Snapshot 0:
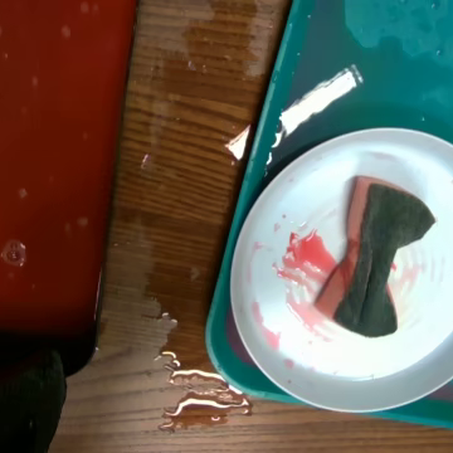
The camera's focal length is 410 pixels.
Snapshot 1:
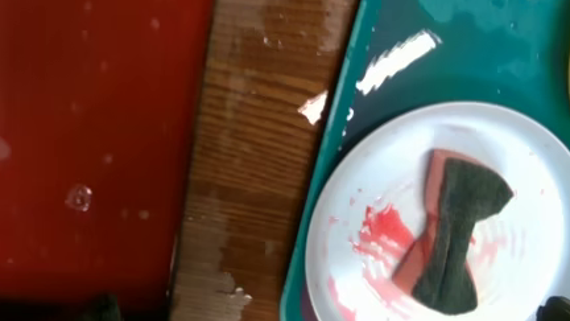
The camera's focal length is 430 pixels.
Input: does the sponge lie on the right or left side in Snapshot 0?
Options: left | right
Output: right
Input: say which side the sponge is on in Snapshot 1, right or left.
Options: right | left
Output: right
